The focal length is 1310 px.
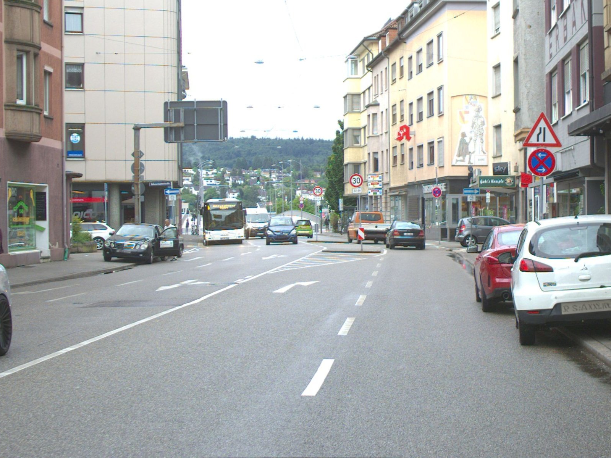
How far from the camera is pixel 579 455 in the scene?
8721 millimetres

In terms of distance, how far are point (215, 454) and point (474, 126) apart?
69477 millimetres

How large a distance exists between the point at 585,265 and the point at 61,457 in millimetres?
8661

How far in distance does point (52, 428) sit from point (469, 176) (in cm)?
6836

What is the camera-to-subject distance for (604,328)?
15.9m

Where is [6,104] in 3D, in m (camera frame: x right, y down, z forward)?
(-8.95, -3.71, 39.08)

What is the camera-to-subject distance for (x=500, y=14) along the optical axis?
61.6m

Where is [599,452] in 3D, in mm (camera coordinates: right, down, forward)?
(1985, 1498, 8856)

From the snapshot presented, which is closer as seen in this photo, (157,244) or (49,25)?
(49,25)

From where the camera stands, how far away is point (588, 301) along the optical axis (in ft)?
50.2

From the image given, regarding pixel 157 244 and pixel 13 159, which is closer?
pixel 13 159

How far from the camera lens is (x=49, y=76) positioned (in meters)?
41.9

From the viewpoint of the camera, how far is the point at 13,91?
3993cm

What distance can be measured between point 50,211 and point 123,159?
89.3 ft

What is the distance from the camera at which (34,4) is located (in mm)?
40607

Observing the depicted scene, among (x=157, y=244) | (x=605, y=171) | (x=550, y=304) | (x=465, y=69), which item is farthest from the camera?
(x=465, y=69)

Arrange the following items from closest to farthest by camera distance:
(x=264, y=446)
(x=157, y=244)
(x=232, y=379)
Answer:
(x=264, y=446), (x=232, y=379), (x=157, y=244)

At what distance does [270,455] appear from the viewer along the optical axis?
28.1ft

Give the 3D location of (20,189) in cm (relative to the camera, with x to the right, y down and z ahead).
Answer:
(-886, -121, 4063)

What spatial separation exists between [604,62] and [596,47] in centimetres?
249

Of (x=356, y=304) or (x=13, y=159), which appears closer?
(x=356, y=304)

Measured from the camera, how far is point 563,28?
38943mm

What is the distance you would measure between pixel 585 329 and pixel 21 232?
2750 cm
